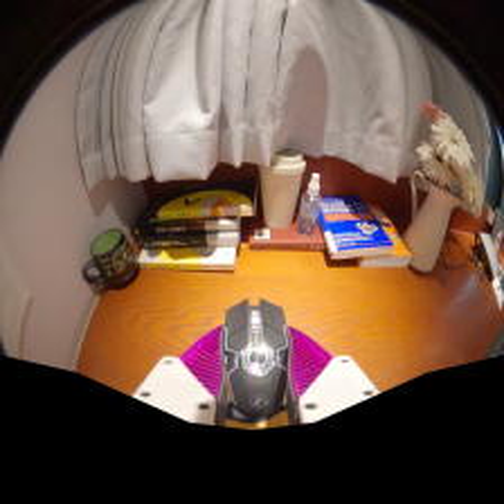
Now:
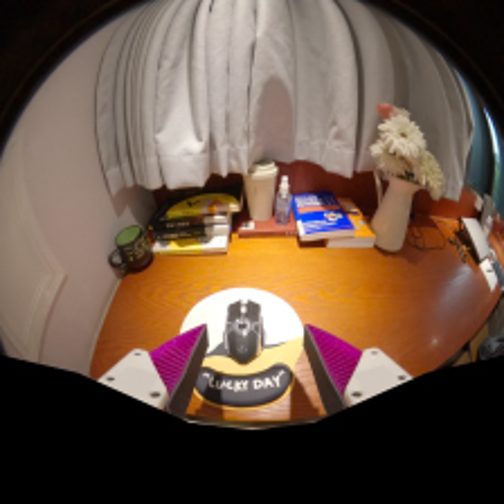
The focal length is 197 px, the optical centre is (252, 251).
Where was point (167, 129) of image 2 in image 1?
[160, 97]
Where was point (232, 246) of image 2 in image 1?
[242, 261]
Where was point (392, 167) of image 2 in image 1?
[442, 176]
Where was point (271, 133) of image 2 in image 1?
[300, 117]
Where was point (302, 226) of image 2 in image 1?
[333, 238]
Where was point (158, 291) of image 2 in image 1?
[143, 319]
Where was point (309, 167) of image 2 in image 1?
[337, 166]
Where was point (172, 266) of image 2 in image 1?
[161, 285]
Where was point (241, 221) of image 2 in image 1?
[254, 228]
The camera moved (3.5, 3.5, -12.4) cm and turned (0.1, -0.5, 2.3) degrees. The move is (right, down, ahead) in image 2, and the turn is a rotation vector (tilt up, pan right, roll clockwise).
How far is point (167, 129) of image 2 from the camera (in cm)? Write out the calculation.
Match in image 1: (160, 97)
Lens distortion: too large to triangulate
Depth by eye: about 31.3 cm
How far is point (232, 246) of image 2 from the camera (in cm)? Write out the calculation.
Match in image 1: (242, 261)
Lens distortion: small
Corrected for the turn = (242, 261) rotated by (-0.1, 0.5, -2.3) degrees = (244, 262)
Parallax in y = 262 - 246 = 16 px
Pixels from centre = 262 - 251 = 11 px
Depth = (focal length * move down - pixels from centre * move ahead) / parallax = (197 * 3.5 - 11 * (-12.4)) / 16 = (689.5 - (-136.4)) / 16 = 825.9 / 16 = 51.6 cm
